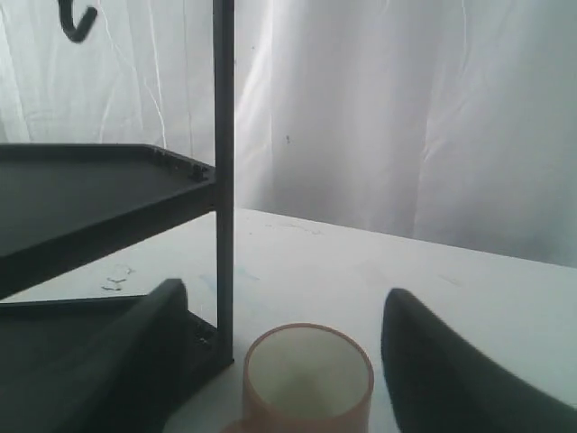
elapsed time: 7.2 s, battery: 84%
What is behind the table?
A pale hanging curtain or sheet.
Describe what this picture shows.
A gripper's two dark fingers are on either side of a round pinkish object, with a black tiered rack on the left and a pale tabletop and hanging sheet behind.
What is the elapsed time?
The elapsed time is 7.2 s.
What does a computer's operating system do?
It manages the computer's hardware and lets other programs run on it.
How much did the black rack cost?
I can't tell the rack's price from the photo.
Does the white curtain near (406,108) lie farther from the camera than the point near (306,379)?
yes
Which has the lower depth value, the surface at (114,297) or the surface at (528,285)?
surface at (114,297)
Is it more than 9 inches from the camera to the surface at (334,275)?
yes
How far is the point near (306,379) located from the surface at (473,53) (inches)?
19.4
